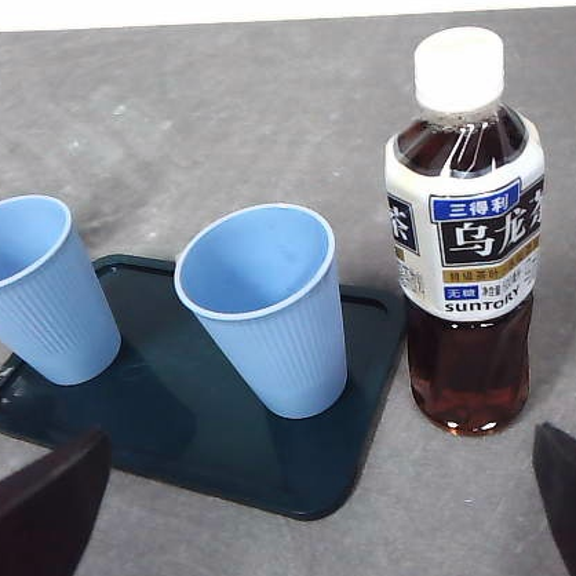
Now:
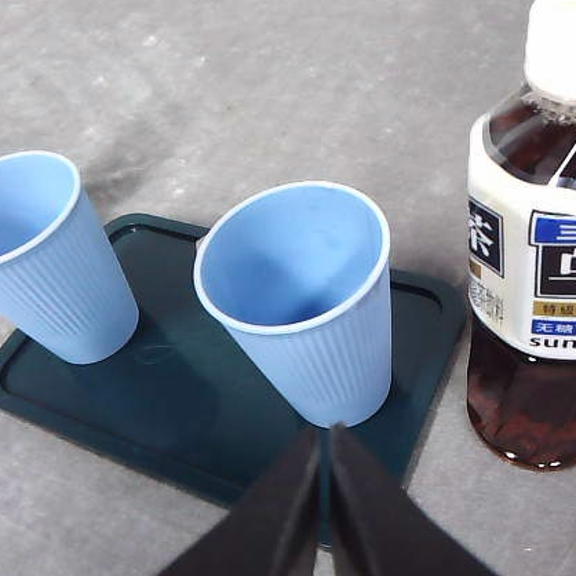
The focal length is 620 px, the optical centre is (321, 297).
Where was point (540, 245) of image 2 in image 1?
[439, 222]
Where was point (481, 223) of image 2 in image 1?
[398, 213]
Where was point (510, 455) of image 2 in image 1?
[450, 424]
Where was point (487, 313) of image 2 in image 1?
[413, 290]
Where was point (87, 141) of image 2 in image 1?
[66, 197]
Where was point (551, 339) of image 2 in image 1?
[461, 304]
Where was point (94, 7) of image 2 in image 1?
[67, 83]
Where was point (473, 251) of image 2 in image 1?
[396, 238]
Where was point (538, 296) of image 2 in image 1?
[444, 266]
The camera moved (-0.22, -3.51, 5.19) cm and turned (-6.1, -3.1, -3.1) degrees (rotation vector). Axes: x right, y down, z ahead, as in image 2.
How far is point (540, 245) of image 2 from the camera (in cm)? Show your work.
In image 1: (439, 222)
Lens distortion: small
Without the rotation = (439, 222) rotated by (6.1, 3.1, 3.1) degrees = (483, 160)
Parallax in y = 160 - 245 = -85 px
Pixels from centre = 160 - 297 = -137 px
Depth = (focal length * move down - pixels from centre * move ahead) / parallax = (620 * (-3.51) - (-137) * 5.19) / (-85) = (-2176.2 - (-711.03)) / (-85) = -1465.17 / (-85) = 17.2 cm
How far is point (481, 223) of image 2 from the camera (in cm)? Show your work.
In image 1: (398, 213)
Lens distortion: small
Without the rotation = (398, 213) rotated by (6.1, 3.1, 3.1) degrees = (441, 149)
Parallax in y = 149 - 223 = -74 px
Pixels from centre = 149 - 297 = -148 px
Depth = (focal length * move down - pixels from centre * move ahead) / parallax = (620 * (-3.51) - (-148) * 5.19) / (-74) = (-2176.2 - (-768.12)) / (-74) = -1408.08 / (-74) = 19.0 cm
